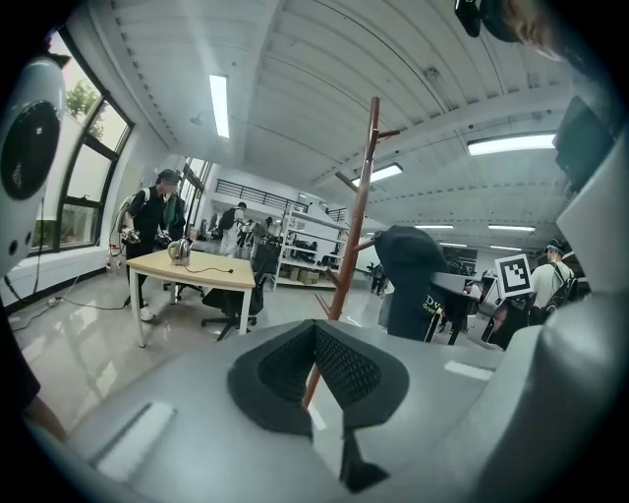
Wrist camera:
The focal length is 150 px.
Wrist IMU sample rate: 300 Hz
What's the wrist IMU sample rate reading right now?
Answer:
300 Hz
Figure out whether the surface at 425,176 or the surface at 391,215 is nearer the camera.
Answer:
The surface at 425,176, I think.
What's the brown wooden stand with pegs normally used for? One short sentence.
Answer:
It's used for hanging up coats, hats and bags.
Please identify which of the cap @ 407,248 and the surface at 286,264 is nearest the camera.
Answer:
The cap @ 407,248.
what is distance of the rack @ 356,216 to the camera
Answer in centimeters.
Answer:
I'd say 40 cm.
At what distance from the camera does the surface at 306,312 appear? Answer in centimeters.
Answer:
It's roughly 239 cm from the lens.
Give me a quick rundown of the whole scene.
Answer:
It's a bright indoor workspace seen through a fisheye lens, with a wooden coat stand in the middle and a dark cap and dark fabric hanging on its right side. On the left there's a light wood-topped table with a person standing behind it near large windows. More people, shelving and equipment are visible further back.
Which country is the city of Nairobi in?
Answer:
Kenya
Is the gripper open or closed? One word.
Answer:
Open
